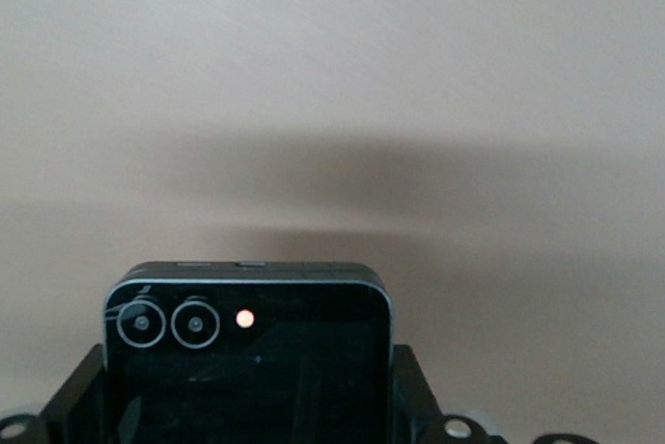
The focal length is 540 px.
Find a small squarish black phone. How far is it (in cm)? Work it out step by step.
Pixel: (248, 367)
Edge pixels: (107, 376), (389, 376)
Span in pixels = 389 - 107 = 282 px
Actual span: about 6.8 cm
Distance = focal length * actual span / span in pixels = 540 * 6.8 / 282 = 13.0 cm
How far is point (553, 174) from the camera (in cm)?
24.0
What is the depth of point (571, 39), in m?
0.230
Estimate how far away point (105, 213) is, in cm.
25.7
